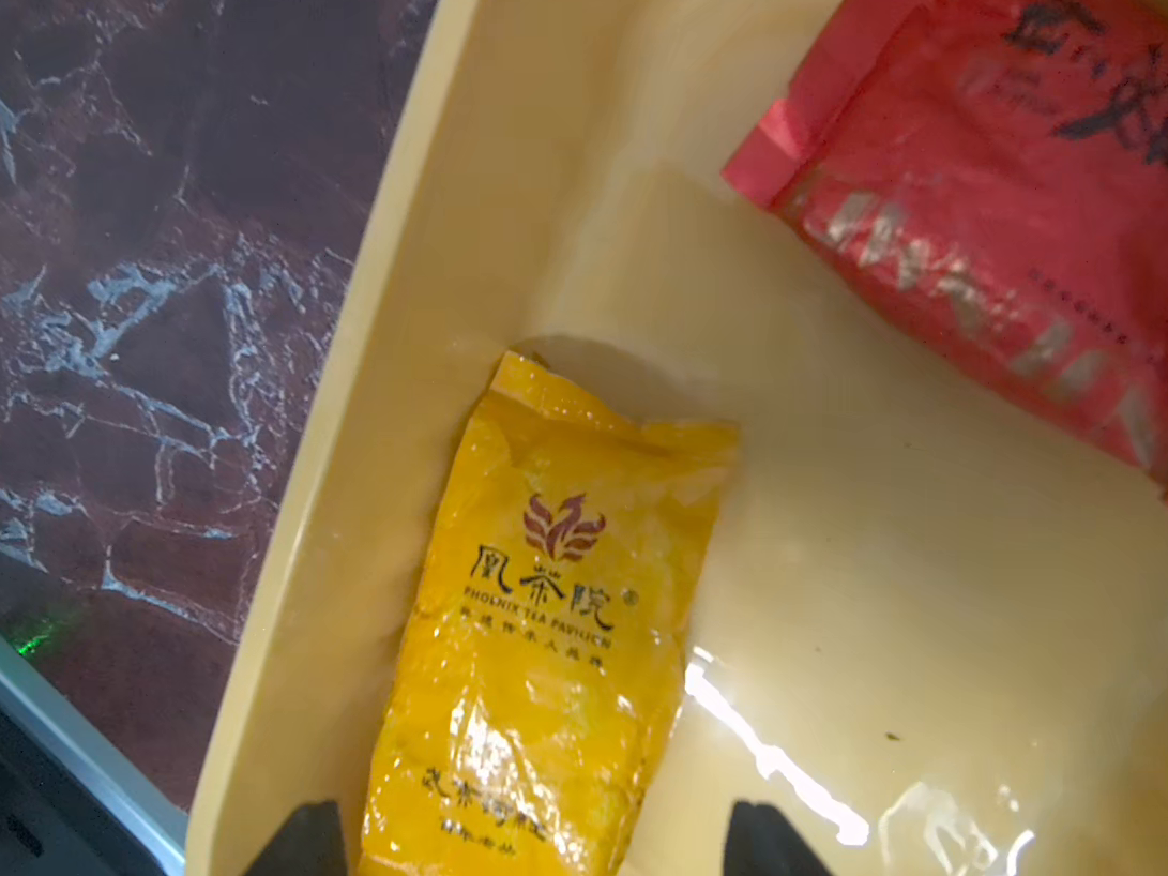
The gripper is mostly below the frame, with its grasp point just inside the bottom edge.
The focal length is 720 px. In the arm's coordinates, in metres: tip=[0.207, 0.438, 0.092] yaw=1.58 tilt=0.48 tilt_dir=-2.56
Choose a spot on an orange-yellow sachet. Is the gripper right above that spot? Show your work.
Orange-yellow sachet: pixel (545, 675)
Where the gripper would land: (598, 699)
Error right in the picture: about -0.010 m
Error up in the picture: about 0.004 m
Picture right, in the arm's axes = (cos(yaw), sin(yaw)) = (cos(1.58), sin(1.58)) = (-0.009, 1.000)
Picture up, in the arm's axes = (-sin(yaw), cos(yaw)) = (-1.000, -0.009)
Move = error right * picture right + error up * picture up = -0.010 * (-0.009, 1.000) + 0.004 * (-1.000, -0.009) = (-0.004, -0.010) m
Target = tip + move = (0.207, 0.438) + (-0.004, -0.010) = (0.203, 0.428) m
Length of the move = sqrt((-0.004)^2 + (-0.010)^2) = 0.011 m
Lined up (within 0.02 m)? 0.011 < 0.02, so yes
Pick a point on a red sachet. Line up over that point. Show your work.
Red sachet: pixel (1122, 208)
Where the gripper would land: (598, 699)
Error right in the picture: about 0.079 m
Error up in the picture: about 0.081 m
Picture right, in the arm's axes = (cos(yaw), sin(yaw)) = (cos(1.58), sin(1.58)) = (-0.009, 1.000)
Picture up, in the arm's axes = (-sin(yaw), cos(yaw)) = (-1.000, -0.009)
Move = error right * picture right + error up * picture up = 0.079 * (-0.009, 1.000) + 0.081 * (-1.000, -0.009) = (-0.082, 0.078) m
Target = tip + move = (0.207, 0.438) + (-0.082, 0.078) = (0.125, 0.516) m
Length of the move = sqrt((-0.082)^2 + 0.078^2) = 0.113 m
Already lined up (within 0.02 m)? 0.113 >= 0.02, so no
